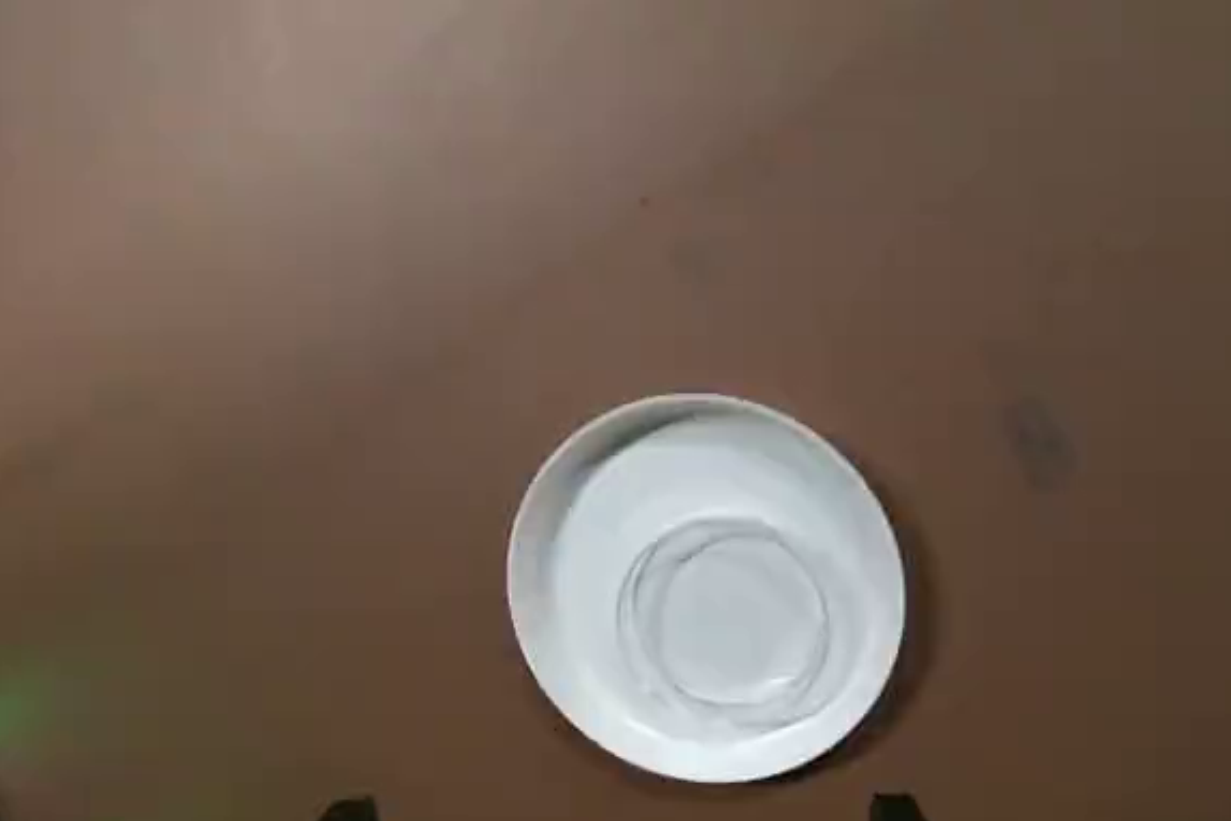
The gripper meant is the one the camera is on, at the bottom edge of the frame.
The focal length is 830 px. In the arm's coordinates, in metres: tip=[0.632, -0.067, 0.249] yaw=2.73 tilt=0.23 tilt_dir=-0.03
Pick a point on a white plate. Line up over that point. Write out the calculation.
White plate: at (705, 570)
Where the gripper would land: (770, 529)
Gap right in the image ≈ -0.030 m
Gap up in the image ≈ -0.022 m
Image right, in the arm's axes = (cos(yaw), sin(yaw)) = (cos(2.73), sin(2.73)) = (-0.916, 0.400)
Image up, in the arm's axes = (-sin(yaw), cos(yaw)) = (-0.400, -0.916)
Move = gap right · image right + gap up · image up = -0.030 · (-0.916, 0.400) + (-0.022) · (-0.400, -0.916) = (0.036, 0.008) m
Goal = tip + move = (0.632, -0.067) + (0.036, 0.008) = (0.668, -0.059) m
Distance to move = √(0.036² + 0.008²) = 0.037 m
Lined up to begin with (within 0.02 m)? 0.037 ≥ 0.02, so no
